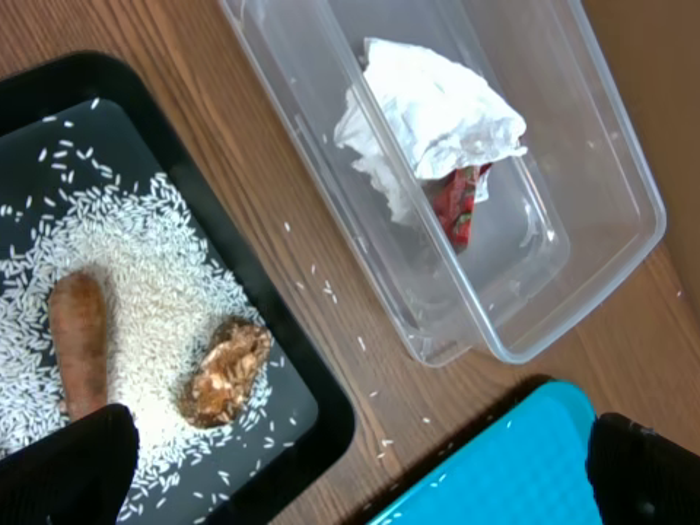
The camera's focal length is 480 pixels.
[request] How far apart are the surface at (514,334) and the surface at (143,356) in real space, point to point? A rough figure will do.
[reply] 226 mm
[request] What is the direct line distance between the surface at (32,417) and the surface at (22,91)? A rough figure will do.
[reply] 172 mm
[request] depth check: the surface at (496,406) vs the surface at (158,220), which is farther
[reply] The surface at (496,406)
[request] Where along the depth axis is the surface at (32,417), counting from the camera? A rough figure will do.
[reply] 258 mm
